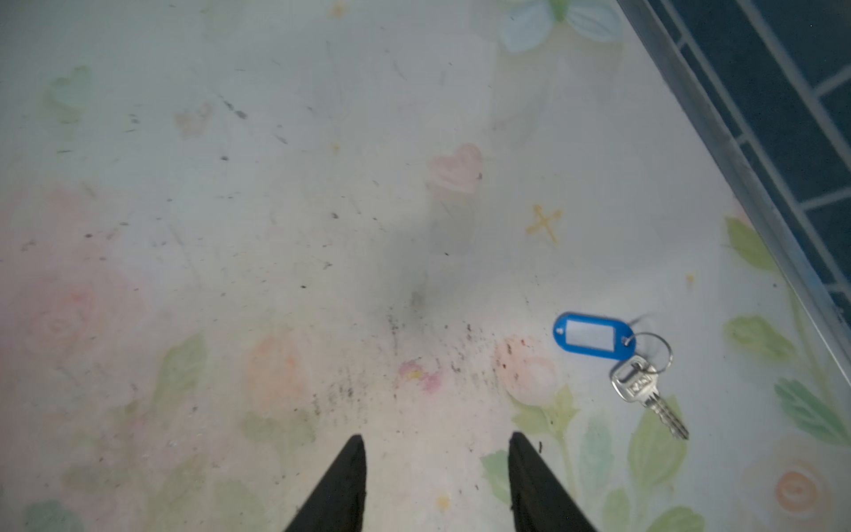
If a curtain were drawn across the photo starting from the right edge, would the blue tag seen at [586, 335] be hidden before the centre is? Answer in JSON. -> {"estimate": "yes"}
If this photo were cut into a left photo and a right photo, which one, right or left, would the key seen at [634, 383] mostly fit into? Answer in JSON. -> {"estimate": "right"}
